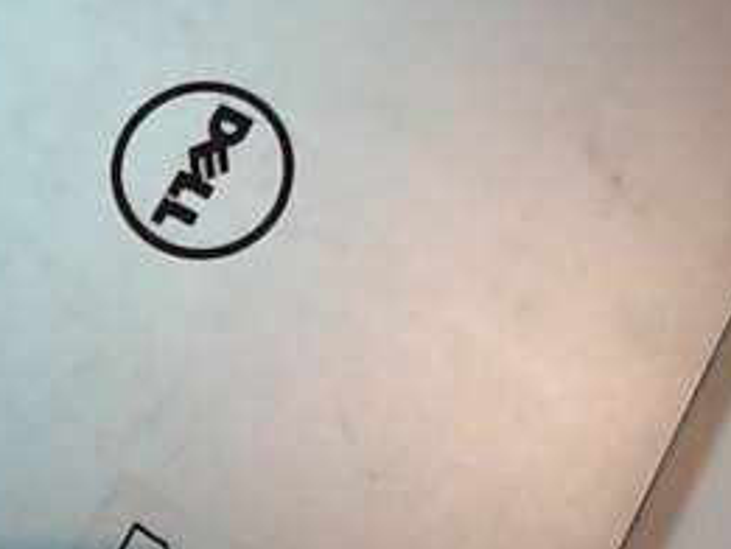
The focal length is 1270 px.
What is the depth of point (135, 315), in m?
0.27
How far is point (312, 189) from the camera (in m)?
0.28
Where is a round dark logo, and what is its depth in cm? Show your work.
Location: (203, 155)
Endpoints: (113, 169), (292, 169)
Apparent size = 292 - 113 = 179 px
Actual size: about 3.9 cm
Distance = focal length * actual size / apparent size = 1270 * 3.9 / 179 = 27.7 cm
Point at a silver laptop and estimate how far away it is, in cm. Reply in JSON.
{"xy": [270, 99], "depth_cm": 28.0}
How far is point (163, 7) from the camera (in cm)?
28.7
